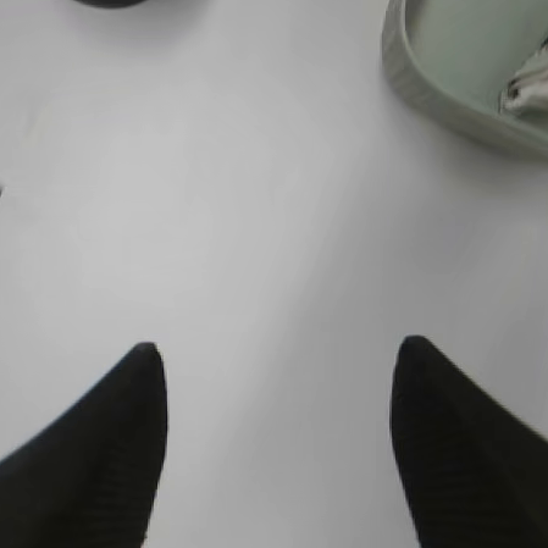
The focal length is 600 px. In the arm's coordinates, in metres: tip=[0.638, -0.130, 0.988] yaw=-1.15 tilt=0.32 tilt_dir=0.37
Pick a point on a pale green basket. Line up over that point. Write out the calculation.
Pale green basket: at (453, 45)
Going straight down, the gripper lands at: (268, 267)
Gap right in the picture ≈ 0.096 m
Gap up in the picture ≈ 0.117 m
Picture right, in the arm's axes = (cos(yaw), sin(yaw)) = (cos(-1.15), sin(-1.15)) = (0.408, -0.913)
Picture up, in the arm's axes = (-sin(yaw), cos(yaw)) = (0.913, 0.408)
Move = gap right * picture right + gap up * picture up = 0.096 * (0.408, -0.913) + 0.117 * (0.913, 0.408) = (0.146, -0.040) m
Target = tip + move = (0.638, -0.130) + (0.146, -0.040) = (0.784, -0.170) m
Distance to move = sqrt(0.146^2 + (-0.040)^2) = 0.151 m
Lined up already (within 0.02 m)? 0.151 >= 0.02, so no
